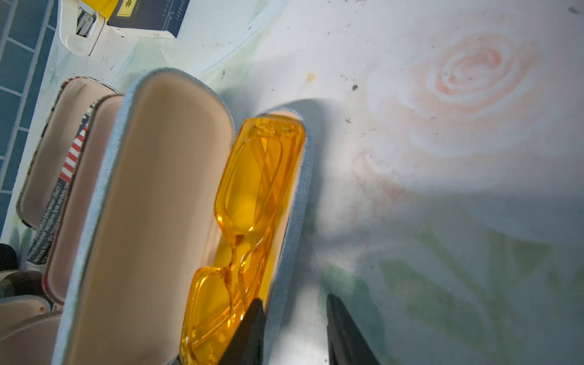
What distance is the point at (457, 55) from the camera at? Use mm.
Approximately 106 millimetres.

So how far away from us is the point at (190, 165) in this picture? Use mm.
Its depth is about 108 millimetres.

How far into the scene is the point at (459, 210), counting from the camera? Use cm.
The camera is 9.6 centimetres from the point at (459, 210).

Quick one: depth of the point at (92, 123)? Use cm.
About 15.0 centimetres from the camera.

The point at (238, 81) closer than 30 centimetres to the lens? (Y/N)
Y

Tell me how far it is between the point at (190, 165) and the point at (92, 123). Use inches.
approx 4.2 inches

